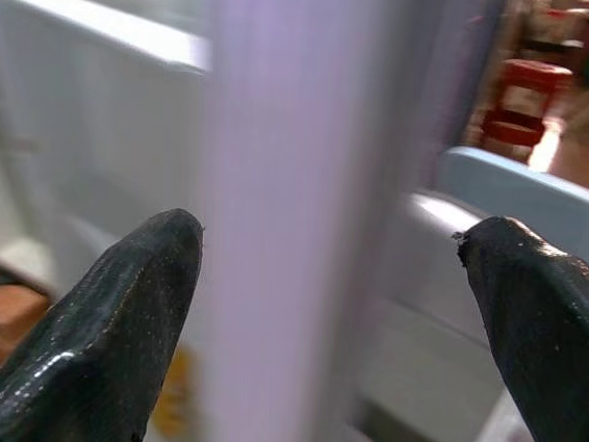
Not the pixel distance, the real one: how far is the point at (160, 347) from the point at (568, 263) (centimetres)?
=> I get 7.4 cm.
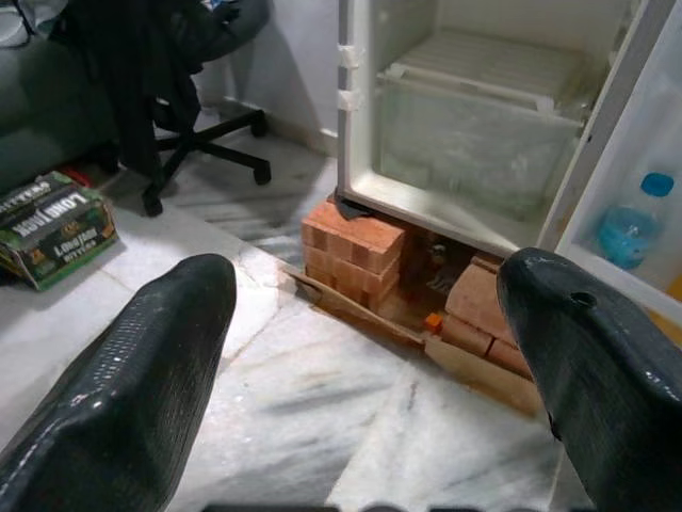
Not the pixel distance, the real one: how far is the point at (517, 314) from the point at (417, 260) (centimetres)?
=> I get 92.4 cm.
